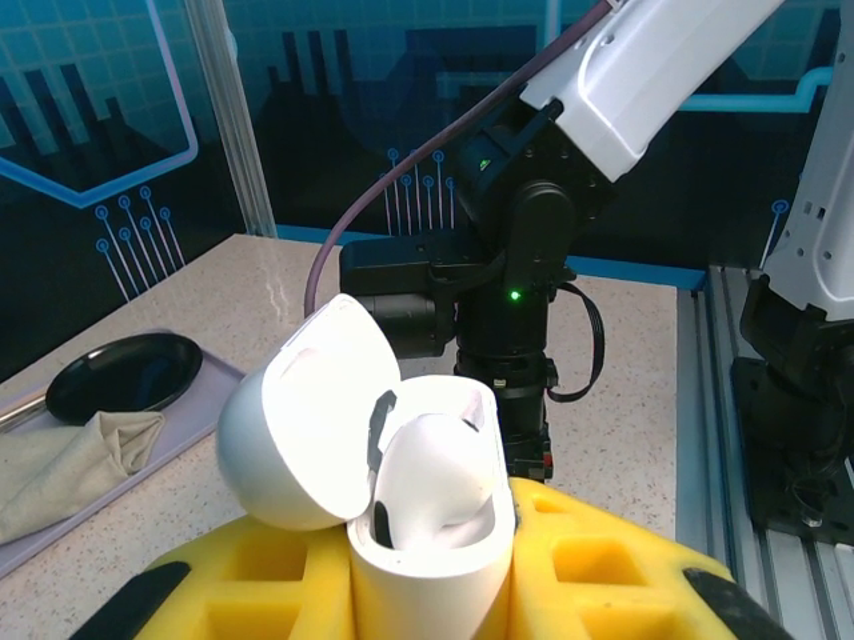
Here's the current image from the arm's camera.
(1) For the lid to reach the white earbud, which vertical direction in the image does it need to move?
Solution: down
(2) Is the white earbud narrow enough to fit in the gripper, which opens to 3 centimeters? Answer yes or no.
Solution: yes
